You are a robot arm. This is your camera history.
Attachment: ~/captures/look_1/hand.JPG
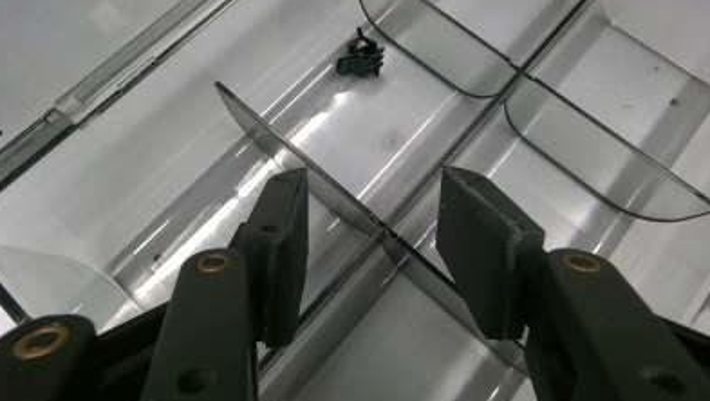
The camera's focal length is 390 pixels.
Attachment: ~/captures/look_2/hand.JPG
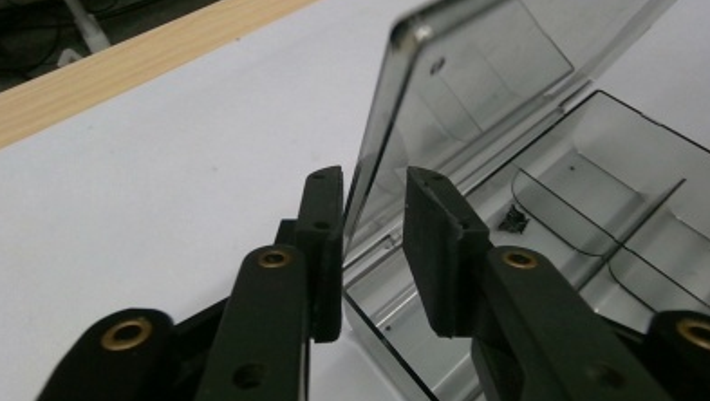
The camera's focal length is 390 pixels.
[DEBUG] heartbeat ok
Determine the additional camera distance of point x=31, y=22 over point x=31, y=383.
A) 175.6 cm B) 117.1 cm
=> B
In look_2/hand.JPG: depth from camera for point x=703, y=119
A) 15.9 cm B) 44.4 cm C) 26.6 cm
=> C
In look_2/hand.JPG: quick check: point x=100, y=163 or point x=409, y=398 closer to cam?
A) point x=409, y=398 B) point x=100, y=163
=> A
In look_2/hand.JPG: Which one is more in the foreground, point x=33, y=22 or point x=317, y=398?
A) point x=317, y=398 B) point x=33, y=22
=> A
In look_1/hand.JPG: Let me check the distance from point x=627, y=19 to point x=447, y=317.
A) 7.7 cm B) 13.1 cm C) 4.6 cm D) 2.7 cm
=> B
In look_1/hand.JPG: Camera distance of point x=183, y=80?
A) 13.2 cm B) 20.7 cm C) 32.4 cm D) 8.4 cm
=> A
